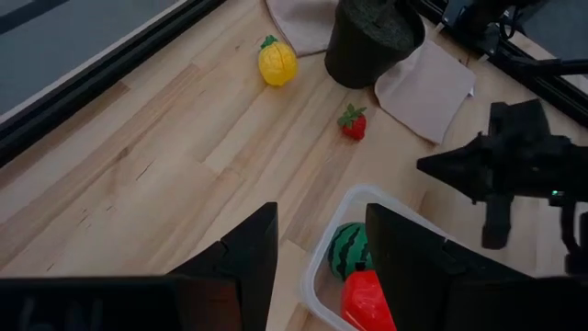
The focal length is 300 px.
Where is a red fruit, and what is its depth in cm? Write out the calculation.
Location: (352, 122)
Edge pixels: (349, 136), (356, 109)
Apparent span = sqrt((356 - 349)^2 + (136 - 109)^2) = 28 px
Real span: about 3.5 cm
Depth = focal length * real span / apparent span = 300 * 3.5 / 28 = 37.5 cm
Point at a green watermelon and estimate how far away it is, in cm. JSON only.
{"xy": [347, 252], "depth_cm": 27.1}
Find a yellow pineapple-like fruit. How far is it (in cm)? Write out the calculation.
Location: (278, 64)
Edge pixels: (265, 81), (287, 45)
Apparent span = sqrt((287 - 265)^2 + (81 - 45)^2) = 42 px
Real span: about 5.2 cm
Depth = focal length * real span / apparent span = 300 * 5.2 / 42 = 37.1 cm
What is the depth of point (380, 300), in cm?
23.0
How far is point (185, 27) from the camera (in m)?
0.384
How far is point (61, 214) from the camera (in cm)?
26.0
